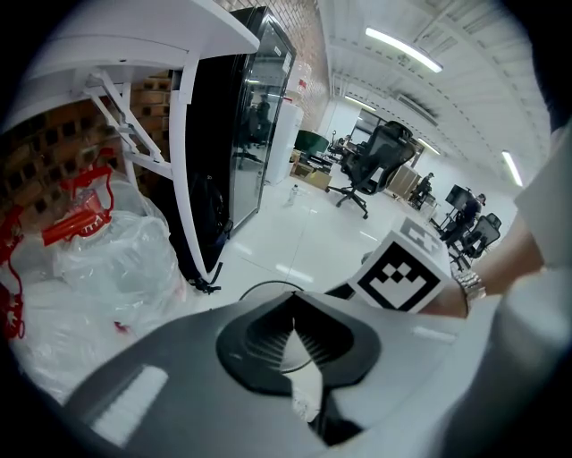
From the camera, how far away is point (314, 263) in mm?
799

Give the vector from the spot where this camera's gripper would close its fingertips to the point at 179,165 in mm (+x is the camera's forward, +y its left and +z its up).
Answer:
(102, 229, 175)

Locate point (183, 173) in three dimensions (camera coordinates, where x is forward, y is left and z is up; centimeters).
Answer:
(22.9, 22.1, 11.0)

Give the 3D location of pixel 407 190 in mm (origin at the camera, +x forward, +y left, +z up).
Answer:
(3406, -3699, 1101)

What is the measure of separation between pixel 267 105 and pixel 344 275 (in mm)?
1015

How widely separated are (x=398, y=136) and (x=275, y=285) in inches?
60.95

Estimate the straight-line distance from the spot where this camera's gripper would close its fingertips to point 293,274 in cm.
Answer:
62.3

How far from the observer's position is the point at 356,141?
14.721ft

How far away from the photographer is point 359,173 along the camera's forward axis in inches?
51.28

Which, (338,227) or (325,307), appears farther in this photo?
(338,227)

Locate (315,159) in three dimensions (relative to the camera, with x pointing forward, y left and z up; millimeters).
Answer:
(1694, -351, 891)

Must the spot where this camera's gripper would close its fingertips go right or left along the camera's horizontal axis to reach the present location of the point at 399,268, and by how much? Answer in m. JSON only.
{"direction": "right", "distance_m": 0.077}

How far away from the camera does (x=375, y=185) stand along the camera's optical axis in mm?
1294

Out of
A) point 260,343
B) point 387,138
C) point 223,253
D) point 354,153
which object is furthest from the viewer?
point 354,153

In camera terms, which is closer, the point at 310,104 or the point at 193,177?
the point at 193,177

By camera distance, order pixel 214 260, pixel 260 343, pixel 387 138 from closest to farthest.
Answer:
pixel 260 343
pixel 214 260
pixel 387 138

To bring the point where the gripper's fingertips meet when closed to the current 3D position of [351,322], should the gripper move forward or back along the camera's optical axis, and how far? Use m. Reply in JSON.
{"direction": "back", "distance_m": 0.052}

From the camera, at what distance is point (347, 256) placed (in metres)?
0.941

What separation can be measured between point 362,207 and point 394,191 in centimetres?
318.6

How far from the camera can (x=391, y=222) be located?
1.877m

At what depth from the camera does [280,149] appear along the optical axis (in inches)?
48.43

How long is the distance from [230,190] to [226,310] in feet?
1.807

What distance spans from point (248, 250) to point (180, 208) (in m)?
0.486

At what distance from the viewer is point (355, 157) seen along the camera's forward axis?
1.351 metres

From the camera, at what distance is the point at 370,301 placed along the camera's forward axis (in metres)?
0.100

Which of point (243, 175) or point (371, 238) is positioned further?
point (371, 238)

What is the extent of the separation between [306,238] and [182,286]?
2.535 feet
